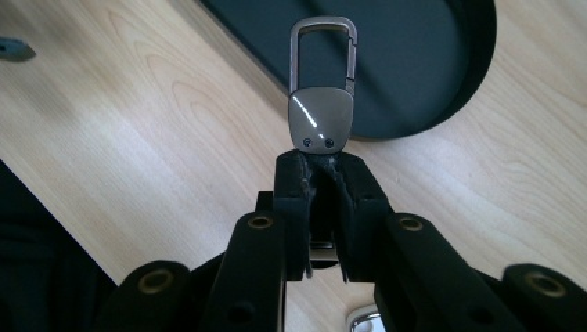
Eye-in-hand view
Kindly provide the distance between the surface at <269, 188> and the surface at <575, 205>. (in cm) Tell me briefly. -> That's roughly 23.9 cm.
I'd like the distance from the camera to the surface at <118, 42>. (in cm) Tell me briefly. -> Looks like 23.4 cm.
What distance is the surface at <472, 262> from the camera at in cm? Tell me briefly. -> I'd estimate 23.2 cm.
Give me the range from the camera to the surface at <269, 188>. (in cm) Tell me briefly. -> Maybe 23.2 cm.
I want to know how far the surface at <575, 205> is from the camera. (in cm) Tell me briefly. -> I'd say 23.3 cm.
